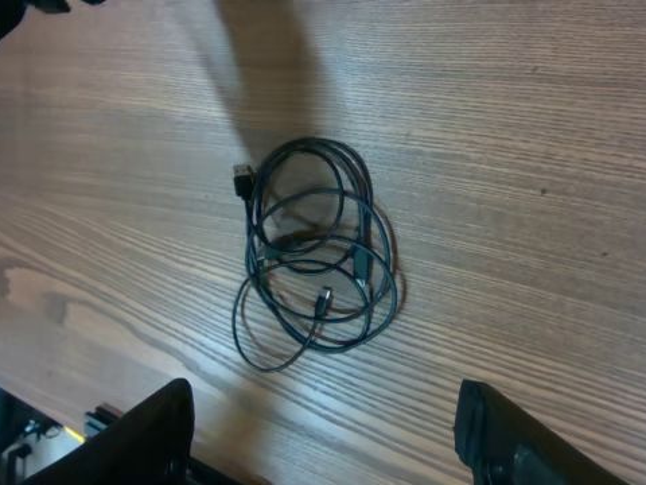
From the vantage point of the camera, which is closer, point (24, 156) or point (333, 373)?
point (333, 373)

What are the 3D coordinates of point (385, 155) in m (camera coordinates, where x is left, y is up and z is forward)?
(-0.048, 0.066, 0.330)

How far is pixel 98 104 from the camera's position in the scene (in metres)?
0.465

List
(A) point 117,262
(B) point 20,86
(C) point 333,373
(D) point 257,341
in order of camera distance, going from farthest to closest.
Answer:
(B) point 20,86 > (A) point 117,262 > (D) point 257,341 > (C) point 333,373

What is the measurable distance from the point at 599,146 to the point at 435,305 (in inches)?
5.97

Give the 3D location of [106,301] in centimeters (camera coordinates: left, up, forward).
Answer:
(24.6, -6.7, 50.2)

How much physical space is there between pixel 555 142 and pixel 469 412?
0.243 m

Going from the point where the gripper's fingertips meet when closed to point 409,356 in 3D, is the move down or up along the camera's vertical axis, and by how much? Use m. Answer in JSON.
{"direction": "down", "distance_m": 0.055}

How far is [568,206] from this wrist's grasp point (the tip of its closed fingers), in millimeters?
250

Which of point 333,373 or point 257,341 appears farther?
point 257,341

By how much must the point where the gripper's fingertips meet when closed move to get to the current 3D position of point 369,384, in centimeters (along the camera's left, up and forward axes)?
(-3.7, -8.4, 26.9)

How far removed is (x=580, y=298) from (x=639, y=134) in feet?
0.353

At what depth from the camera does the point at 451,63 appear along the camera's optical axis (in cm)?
30.0

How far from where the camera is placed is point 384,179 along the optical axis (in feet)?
1.094

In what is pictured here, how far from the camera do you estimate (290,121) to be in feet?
1.192

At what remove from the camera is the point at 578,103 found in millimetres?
269

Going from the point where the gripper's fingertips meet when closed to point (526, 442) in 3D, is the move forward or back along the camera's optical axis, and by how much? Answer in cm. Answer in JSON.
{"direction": "back", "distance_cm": 2.8}

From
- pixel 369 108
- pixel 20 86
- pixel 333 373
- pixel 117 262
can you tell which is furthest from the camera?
pixel 20 86

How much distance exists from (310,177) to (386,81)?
9.6cm

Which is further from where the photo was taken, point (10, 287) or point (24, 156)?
point (10, 287)

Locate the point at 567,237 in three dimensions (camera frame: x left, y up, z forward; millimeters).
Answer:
(-161, 3, 282)

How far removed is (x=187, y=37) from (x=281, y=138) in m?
0.138

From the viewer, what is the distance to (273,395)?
411 millimetres

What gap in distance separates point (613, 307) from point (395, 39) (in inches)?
9.29

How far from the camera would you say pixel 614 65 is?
25.8 cm

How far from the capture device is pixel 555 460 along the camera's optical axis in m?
0.061

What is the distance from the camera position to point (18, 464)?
2.146m
